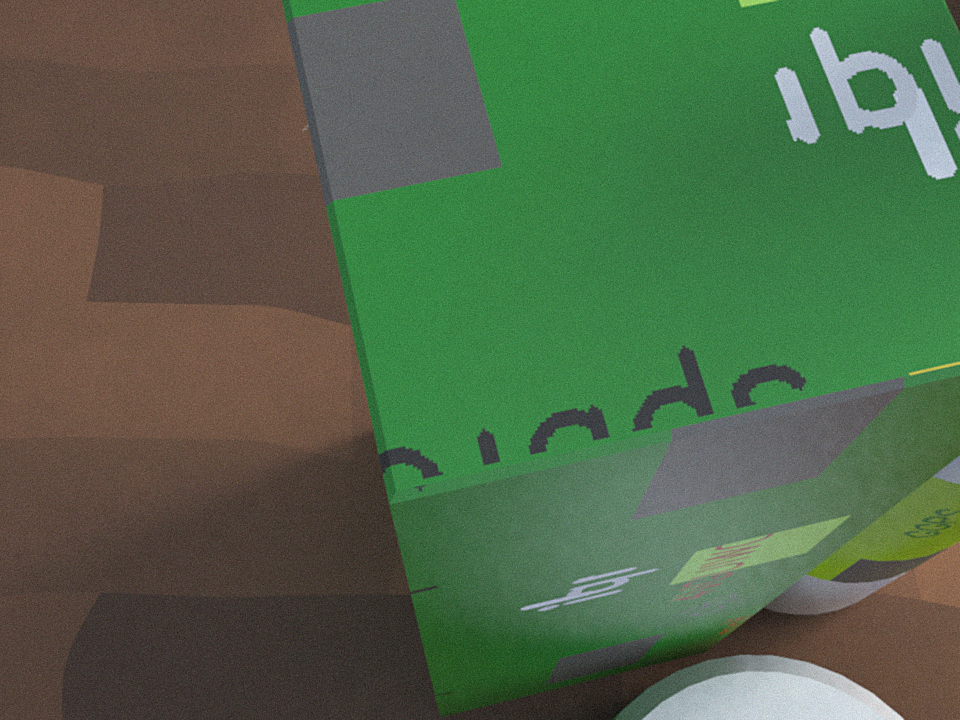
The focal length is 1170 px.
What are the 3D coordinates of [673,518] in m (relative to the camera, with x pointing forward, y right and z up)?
(0.133, 0.022, -0.018)

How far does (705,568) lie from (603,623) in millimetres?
33

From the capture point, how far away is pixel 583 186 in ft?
0.365

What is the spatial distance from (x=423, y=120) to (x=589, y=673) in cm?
18.4

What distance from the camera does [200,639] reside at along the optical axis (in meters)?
0.288

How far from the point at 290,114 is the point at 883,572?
0.208 meters

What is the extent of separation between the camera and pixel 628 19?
0.119 m

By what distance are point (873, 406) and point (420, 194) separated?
4.6 cm

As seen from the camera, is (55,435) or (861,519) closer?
(861,519)

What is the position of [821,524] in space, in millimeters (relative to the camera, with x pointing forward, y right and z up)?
(159, 46, -22)

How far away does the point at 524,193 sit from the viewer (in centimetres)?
11.1

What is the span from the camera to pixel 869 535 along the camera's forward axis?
22.0cm

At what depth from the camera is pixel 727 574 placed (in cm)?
18.1

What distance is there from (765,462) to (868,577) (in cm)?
14.6

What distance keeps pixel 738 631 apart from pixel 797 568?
10.4 cm

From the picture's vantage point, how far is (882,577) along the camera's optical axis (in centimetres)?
25.2

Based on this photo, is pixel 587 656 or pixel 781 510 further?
pixel 587 656

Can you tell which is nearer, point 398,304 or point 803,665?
point 398,304

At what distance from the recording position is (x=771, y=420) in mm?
104

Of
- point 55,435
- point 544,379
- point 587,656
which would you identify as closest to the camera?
point 544,379

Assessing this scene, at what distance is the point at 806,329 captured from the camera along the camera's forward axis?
106mm

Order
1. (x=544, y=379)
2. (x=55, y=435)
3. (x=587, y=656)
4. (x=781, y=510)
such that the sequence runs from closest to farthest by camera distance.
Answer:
1. (x=544, y=379)
2. (x=781, y=510)
3. (x=587, y=656)
4. (x=55, y=435)

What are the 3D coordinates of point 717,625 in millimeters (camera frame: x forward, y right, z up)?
(241, 49, -54)
